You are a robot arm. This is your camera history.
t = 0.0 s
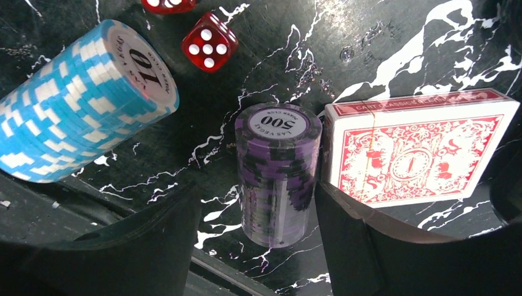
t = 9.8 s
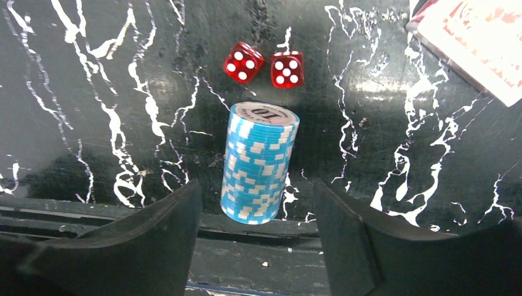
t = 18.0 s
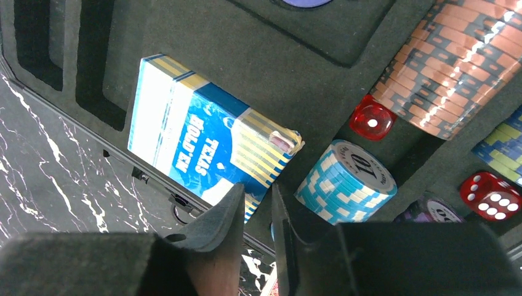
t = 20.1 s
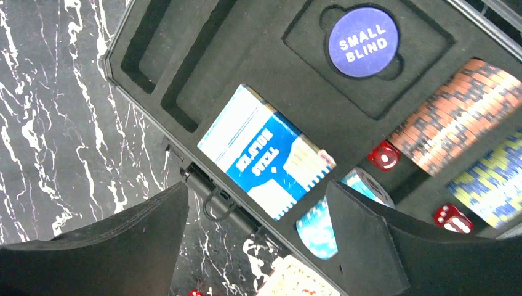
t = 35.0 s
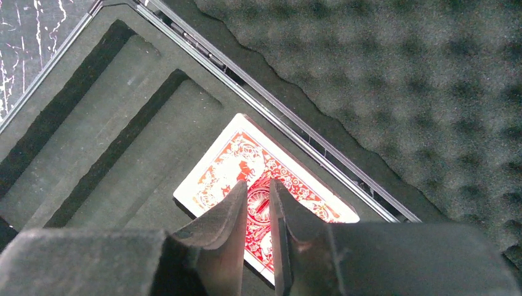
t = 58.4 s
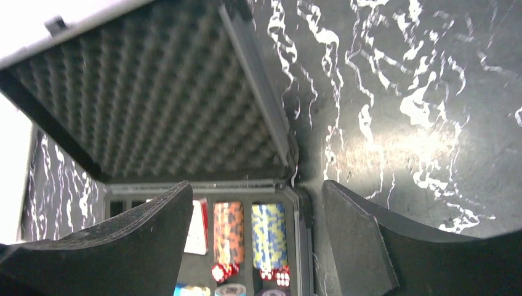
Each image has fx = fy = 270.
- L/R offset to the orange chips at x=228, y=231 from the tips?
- 0.035 m to the left
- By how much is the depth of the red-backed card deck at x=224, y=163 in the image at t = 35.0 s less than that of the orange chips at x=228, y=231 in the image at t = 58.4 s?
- 0.154 m
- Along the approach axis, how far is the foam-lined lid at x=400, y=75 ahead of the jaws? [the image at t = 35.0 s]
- about 0.034 m
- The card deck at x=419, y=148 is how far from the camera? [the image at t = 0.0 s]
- about 0.139 m
